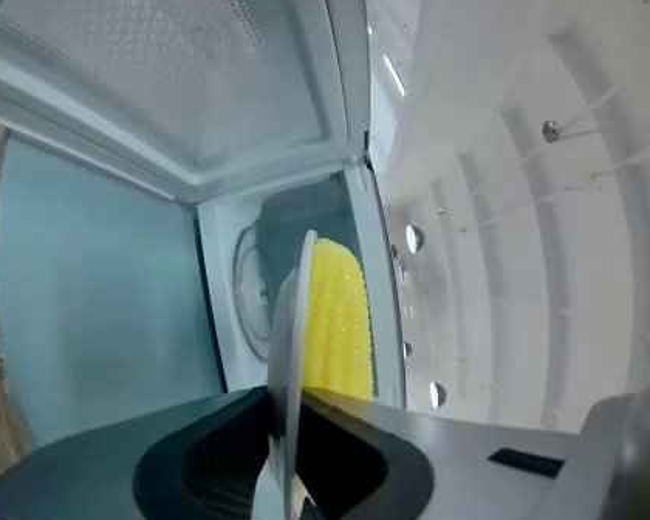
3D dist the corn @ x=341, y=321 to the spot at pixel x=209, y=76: 6.9 inches
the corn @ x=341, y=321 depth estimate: 4.2 inches
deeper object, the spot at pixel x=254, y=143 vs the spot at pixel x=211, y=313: the spot at pixel x=211, y=313
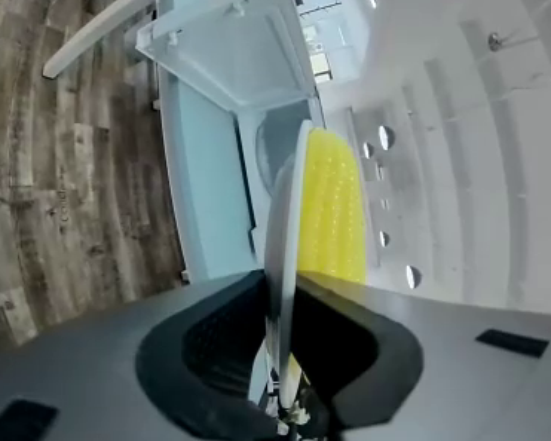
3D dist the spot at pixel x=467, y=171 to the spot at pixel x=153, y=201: 196.1 inches
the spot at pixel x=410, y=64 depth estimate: 142.5 inches
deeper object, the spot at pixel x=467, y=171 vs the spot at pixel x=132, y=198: the spot at pixel x=467, y=171
